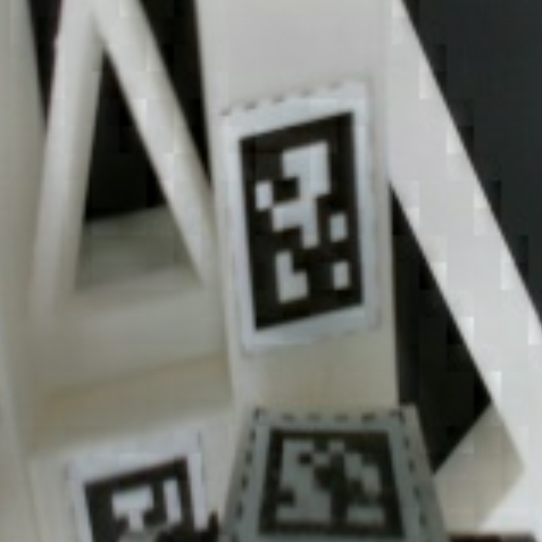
Q: I want to know how far point (32, 49) is from the tag @ (305, 216). In inches, please.
A: 2.6 inches
Q: What is the depth value of the tag @ (305, 216)? In inches, please.
A: 3.6 inches
Q: What is the range offset of point (465, 131) behind point (5, 49)? In inches, please.
A: 3.1 inches
Q: depth of point (69, 318)
In inches, please.
A: 4.1 inches
Q: For the log: distance between point (465, 131) and point (69, 318)? In inches, please.
A: 5.4 inches
